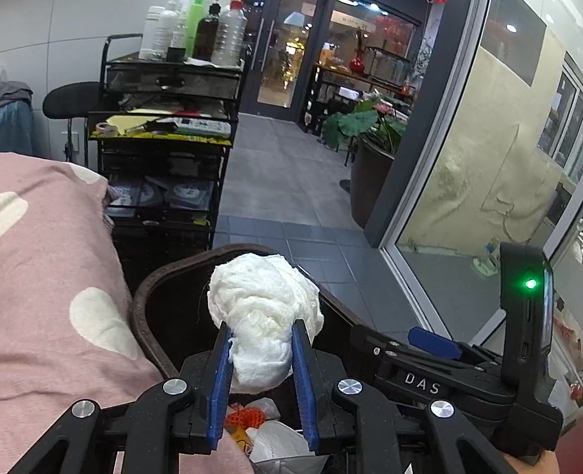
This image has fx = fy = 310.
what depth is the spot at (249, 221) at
~1.68 metres

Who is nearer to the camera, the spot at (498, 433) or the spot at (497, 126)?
The spot at (498, 433)

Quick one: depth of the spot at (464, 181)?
~1.55 metres

